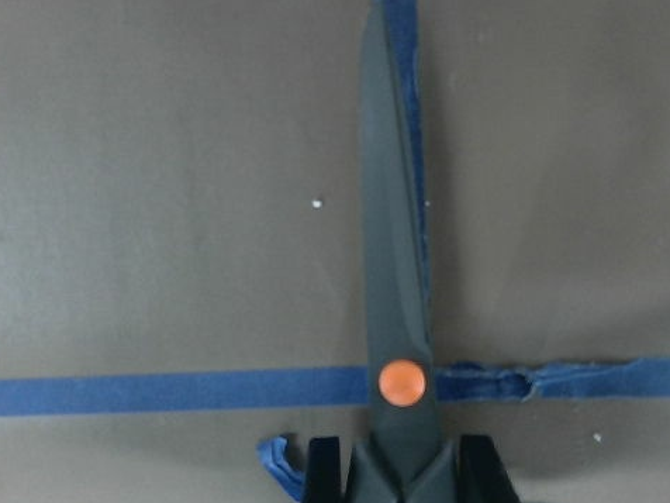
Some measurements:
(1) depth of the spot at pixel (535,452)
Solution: 15.9 centimetres
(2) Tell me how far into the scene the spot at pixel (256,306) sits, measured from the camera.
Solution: 16.1 centimetres
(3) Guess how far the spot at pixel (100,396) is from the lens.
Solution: 17.0 centimetres
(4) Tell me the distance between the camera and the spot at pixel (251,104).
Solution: 15.1 centimetres
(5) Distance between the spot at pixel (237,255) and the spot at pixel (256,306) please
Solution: 1.3 centimetres
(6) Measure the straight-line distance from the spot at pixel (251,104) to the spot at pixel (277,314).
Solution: 5.0 centimetres
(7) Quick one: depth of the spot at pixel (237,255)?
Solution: 15.9 centimetres
